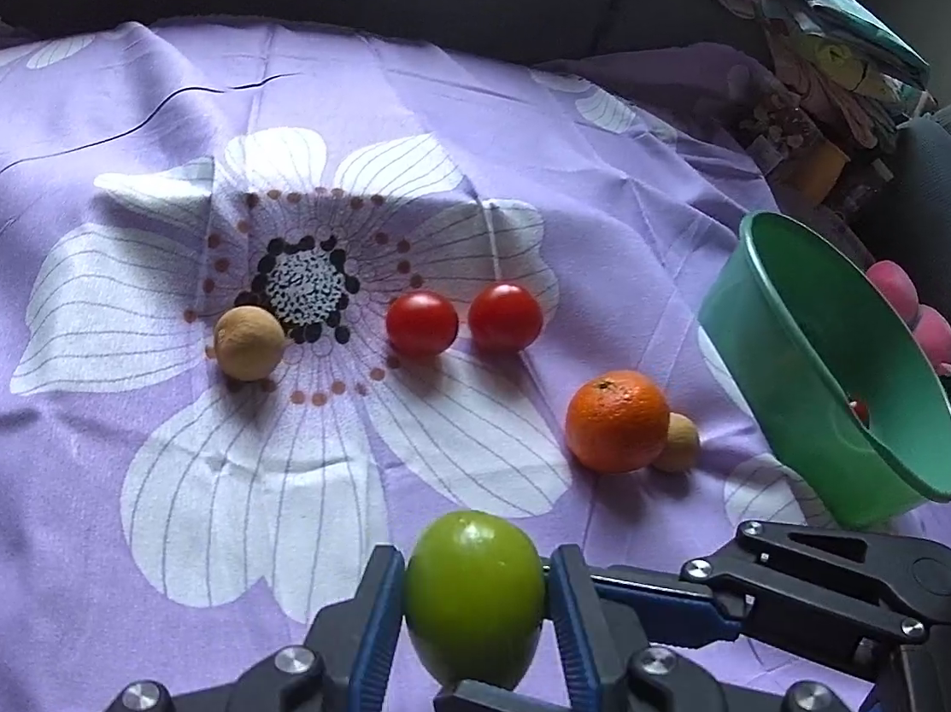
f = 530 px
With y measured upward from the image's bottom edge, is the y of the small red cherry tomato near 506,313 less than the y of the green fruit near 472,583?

No.

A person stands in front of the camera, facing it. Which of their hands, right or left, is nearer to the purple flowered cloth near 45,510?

Right.

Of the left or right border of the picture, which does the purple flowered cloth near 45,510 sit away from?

Right.

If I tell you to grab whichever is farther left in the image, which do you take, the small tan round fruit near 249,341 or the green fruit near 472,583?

The small tan round fruit.

